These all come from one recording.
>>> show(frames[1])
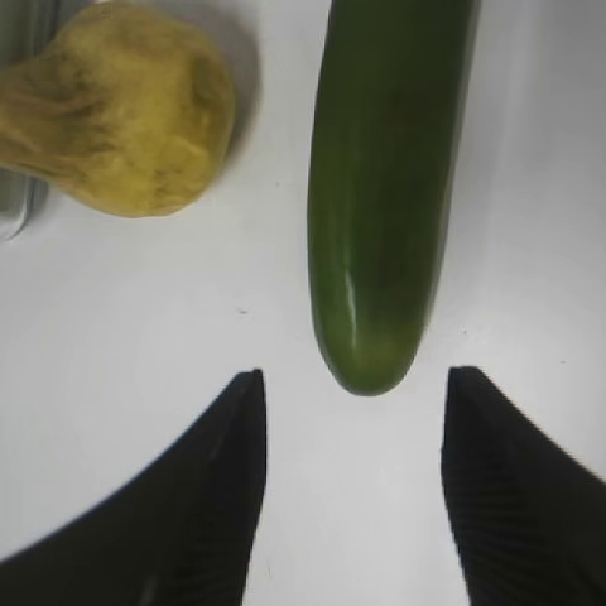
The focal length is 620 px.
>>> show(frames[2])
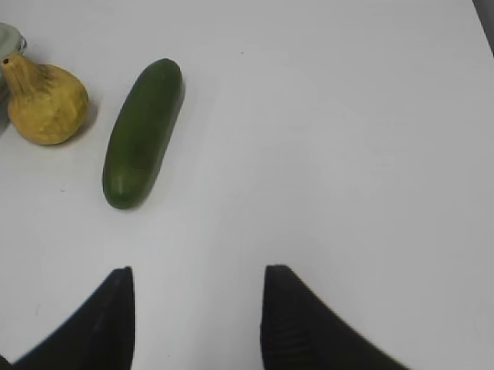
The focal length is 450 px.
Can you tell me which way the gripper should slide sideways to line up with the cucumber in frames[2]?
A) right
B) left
B
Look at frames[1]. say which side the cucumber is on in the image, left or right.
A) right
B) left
A
